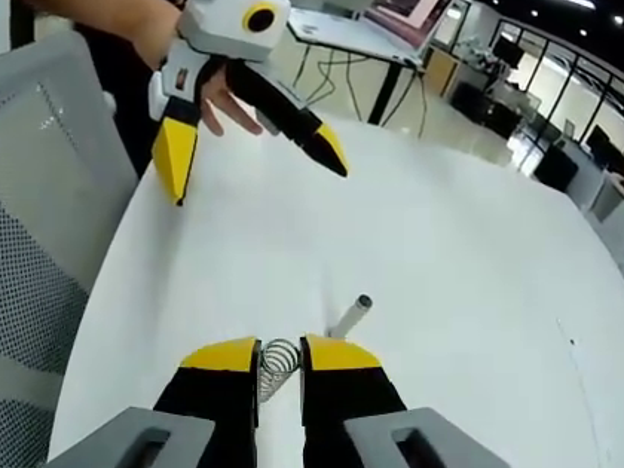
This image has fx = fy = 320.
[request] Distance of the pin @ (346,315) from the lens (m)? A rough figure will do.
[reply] 0.22
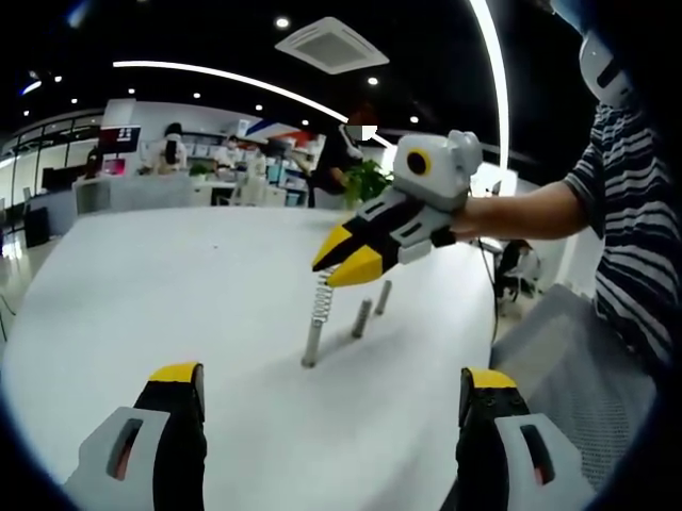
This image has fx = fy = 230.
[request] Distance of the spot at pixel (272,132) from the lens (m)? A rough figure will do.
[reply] 4.57
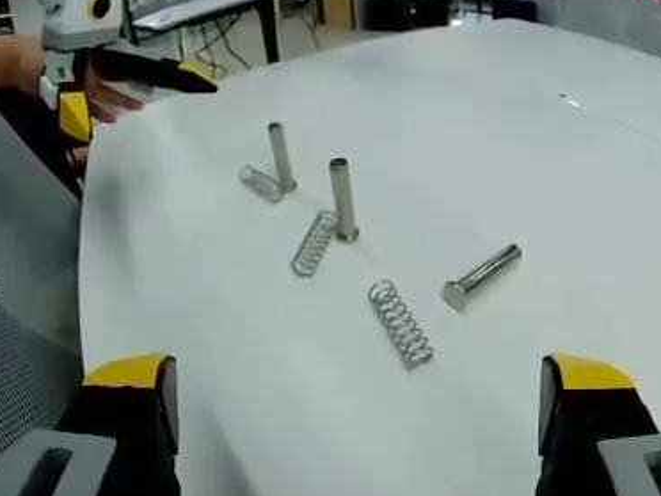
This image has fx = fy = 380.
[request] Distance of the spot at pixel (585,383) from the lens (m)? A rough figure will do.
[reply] 0.08
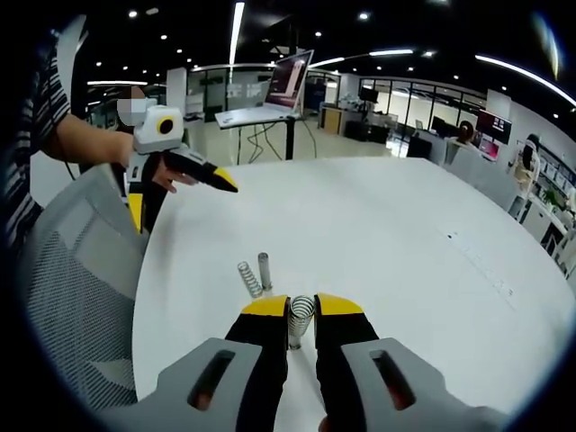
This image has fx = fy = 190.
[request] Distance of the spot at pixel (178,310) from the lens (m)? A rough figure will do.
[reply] 0.18
